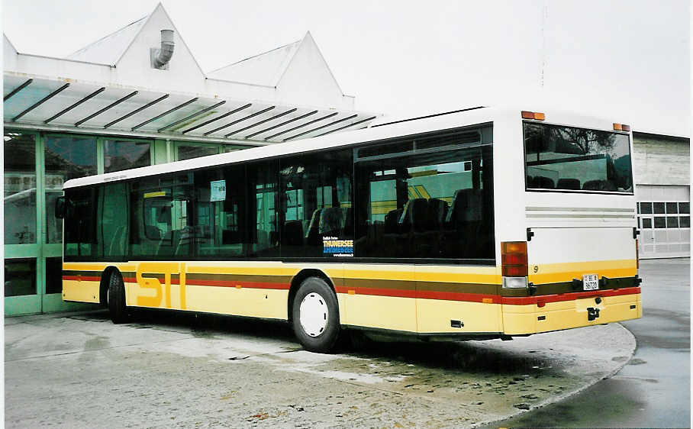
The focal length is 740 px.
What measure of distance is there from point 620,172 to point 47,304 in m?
11.9

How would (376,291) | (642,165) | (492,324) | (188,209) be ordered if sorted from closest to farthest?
(492,324), (376,291), (188,209), (642,165)

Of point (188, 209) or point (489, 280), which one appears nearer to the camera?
point (489, 280)

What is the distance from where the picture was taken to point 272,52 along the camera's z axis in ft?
74.3

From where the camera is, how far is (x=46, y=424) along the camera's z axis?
6.04m

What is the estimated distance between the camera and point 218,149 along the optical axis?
17.6 m

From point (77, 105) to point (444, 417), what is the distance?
34.4 ft

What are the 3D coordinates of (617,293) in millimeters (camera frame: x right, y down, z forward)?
(2948, 858, 8039)

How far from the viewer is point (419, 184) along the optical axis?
320 inches

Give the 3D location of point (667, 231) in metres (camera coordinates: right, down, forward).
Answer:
(15.63, 0.84, 36.03)

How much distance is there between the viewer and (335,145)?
30.6 feet

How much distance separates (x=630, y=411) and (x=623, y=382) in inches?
53.4

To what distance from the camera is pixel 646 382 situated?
23.4ft

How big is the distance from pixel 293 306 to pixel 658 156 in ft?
98.8

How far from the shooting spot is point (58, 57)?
1384 cm

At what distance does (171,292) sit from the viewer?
475 inches

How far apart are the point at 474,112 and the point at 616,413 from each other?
3258 mm

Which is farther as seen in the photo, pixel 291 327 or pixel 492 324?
pixel 291 327

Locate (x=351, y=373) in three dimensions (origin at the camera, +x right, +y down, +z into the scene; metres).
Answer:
(0.05, 1.71, 7.93)

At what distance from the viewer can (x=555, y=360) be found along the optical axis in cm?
862

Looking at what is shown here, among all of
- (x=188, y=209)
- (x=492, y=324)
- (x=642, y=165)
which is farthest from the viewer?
(x=642, y=165)

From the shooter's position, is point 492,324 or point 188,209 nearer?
point 492,324

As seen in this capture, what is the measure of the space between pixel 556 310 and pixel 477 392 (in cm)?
126
